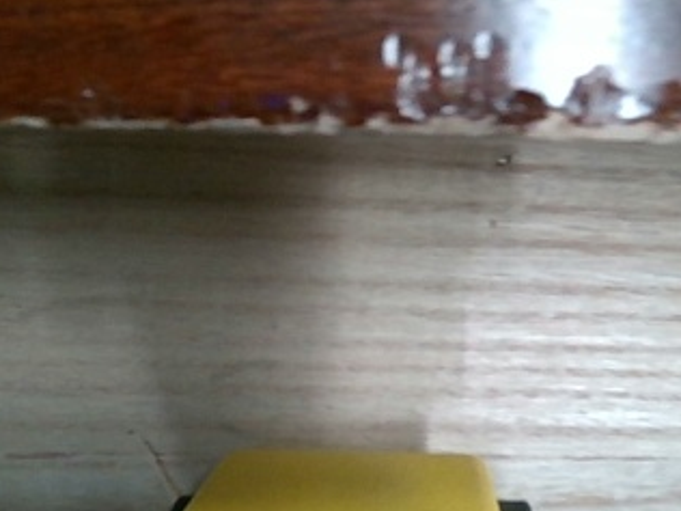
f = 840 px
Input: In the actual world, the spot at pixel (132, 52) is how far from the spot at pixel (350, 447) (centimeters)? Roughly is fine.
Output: 12 centimeters
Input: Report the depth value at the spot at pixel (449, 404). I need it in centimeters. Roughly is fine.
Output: 18 centimeters
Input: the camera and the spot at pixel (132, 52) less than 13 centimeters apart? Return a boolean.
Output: true
